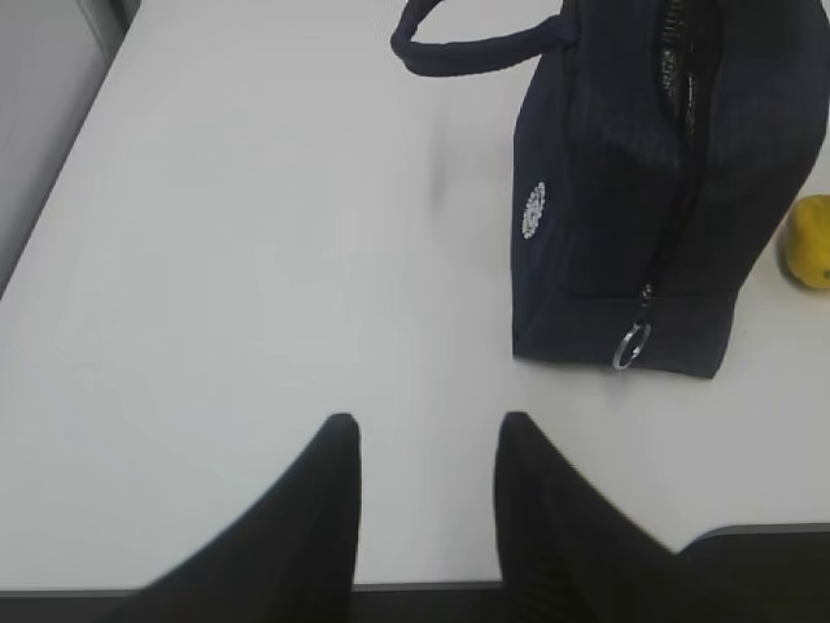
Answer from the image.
Moving the lemon which way, left or right, would make it less off-centre in the picture? Answer: left
Suppose the image is cut down the middle and the two halves trade places. Would the lemon then sit in the right-hand half? Answer: no
With x growing to the right, is centre_x minus the lunch bag at (610, 195)'s x less than zero? Answer: yes
